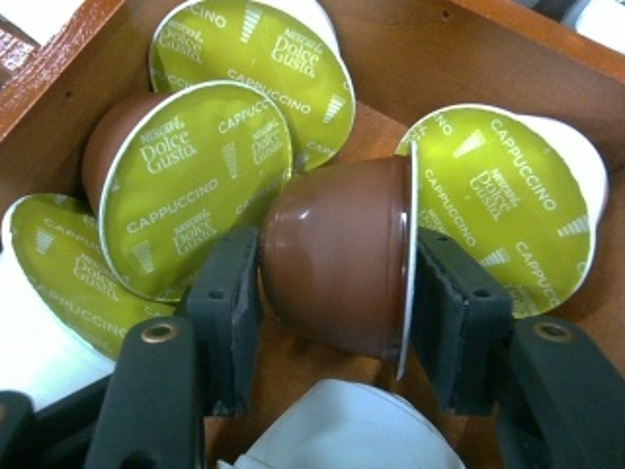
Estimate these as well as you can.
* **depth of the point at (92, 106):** 9 centimeters
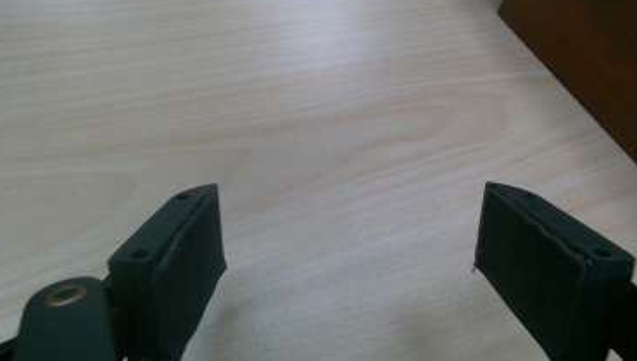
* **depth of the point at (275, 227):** 13 centimeters
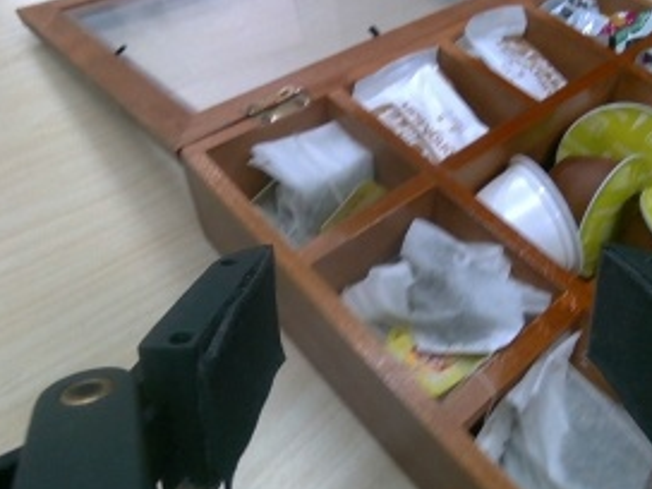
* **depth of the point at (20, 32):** 32 centimeters
